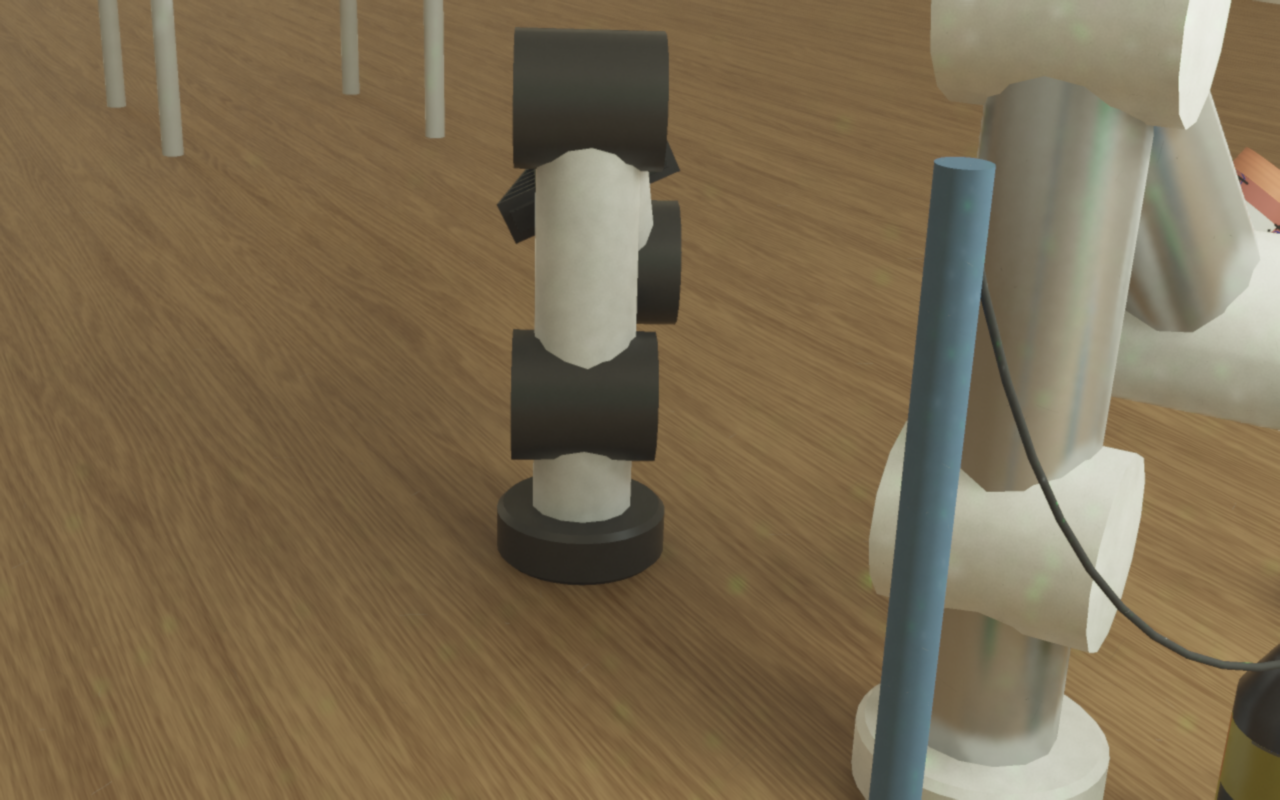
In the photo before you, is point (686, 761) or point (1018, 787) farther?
point (686, 761)

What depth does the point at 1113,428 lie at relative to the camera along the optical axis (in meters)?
1.263

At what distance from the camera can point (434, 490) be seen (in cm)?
110.4

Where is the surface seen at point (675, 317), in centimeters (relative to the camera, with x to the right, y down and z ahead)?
(2.4, -5.5, 103.3)

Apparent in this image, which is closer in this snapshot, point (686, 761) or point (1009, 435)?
point (1009, 435)

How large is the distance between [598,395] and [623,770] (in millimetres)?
247

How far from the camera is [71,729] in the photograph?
808 mm

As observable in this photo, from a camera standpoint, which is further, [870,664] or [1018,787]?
[870,664]

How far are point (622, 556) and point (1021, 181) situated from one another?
40.8 centimetres

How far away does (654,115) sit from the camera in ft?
2.956

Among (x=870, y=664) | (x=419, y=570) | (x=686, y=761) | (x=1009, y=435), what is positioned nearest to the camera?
(x=1009, y=435)

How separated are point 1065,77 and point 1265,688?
282 mm

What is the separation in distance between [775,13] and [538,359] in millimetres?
3045

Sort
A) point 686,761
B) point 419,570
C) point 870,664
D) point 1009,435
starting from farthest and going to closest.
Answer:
point 419,570 → point 870,664 → point 686,761 → point 1009,435

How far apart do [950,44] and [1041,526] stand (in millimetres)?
214

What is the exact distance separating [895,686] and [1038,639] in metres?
0.240

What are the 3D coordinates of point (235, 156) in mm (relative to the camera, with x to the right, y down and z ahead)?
(-551, -331, 2103)

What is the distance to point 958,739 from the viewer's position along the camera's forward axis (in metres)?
0.744

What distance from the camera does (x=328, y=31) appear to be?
3.261m

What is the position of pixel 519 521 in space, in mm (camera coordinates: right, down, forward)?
(-76, 77, 980)

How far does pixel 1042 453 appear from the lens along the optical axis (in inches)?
27.09

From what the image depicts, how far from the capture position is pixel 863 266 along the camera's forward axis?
5.555 feet

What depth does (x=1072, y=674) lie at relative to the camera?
35.23 inches
